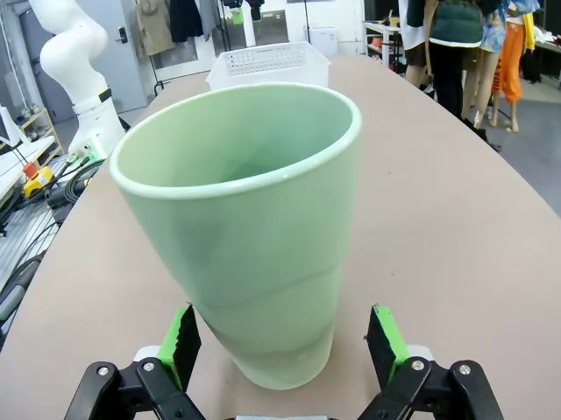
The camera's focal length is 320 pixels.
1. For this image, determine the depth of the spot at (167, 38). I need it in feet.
10.4
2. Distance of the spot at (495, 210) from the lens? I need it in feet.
0.9
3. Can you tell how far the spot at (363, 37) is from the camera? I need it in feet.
11.5
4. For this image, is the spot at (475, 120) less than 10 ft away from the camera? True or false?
true
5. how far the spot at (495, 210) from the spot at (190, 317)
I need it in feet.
1.0
